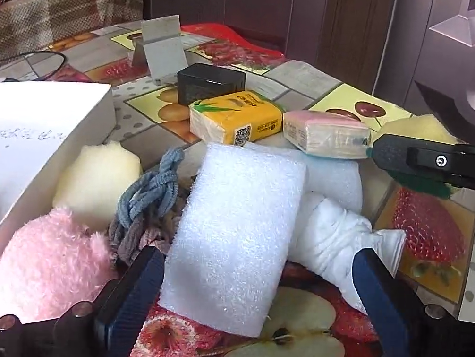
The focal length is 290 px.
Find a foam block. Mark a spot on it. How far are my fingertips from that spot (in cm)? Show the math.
Where the fingertips would meet: at (257, 255), depth: about 13.1 cm
Foam block: at (228, 250), depth: about 12.7 cm
Ahead = object depth - fingertip depth = 12.7 - 13.1 = -0.4 cm
Right of the fingertips: about -1.3 cm
Down from the fingertips: about -0.3 cm
Straight-line distance = sqrt(ahead^2 + right^2 + down^2) = sqrt((-0.4)^2 + (-1.3)^2 + (-0.3)^2) = 1.4 cm
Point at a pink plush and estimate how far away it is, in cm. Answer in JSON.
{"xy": [53, 265], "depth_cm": 10.1}
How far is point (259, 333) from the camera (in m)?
0.130
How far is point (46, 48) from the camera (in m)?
0.423
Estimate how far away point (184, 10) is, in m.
0.737
